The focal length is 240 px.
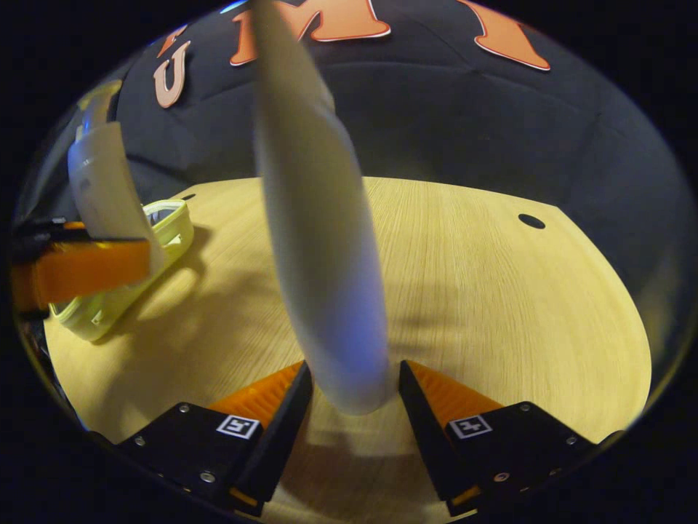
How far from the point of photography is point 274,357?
165 mm

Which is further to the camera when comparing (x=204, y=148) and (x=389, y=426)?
(x=204, y=148)

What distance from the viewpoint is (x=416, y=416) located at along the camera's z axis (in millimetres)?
90

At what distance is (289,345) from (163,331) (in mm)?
151

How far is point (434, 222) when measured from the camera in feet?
1.057

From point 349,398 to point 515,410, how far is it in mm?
90

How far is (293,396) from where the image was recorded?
0.097 m

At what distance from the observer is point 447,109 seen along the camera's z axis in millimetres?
317

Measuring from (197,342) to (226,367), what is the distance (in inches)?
1.90

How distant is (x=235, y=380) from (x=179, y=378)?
0.200ft

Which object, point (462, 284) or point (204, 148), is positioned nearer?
point (462, 284)

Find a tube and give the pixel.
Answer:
[321, 241]

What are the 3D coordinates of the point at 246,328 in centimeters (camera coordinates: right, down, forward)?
(-9.3, 6.7, 18.9)

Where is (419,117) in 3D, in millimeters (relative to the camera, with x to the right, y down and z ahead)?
(132, -315, 351)

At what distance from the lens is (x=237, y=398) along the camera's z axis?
0.087m

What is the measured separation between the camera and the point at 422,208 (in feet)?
1.182

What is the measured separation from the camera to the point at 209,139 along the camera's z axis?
0.486 m
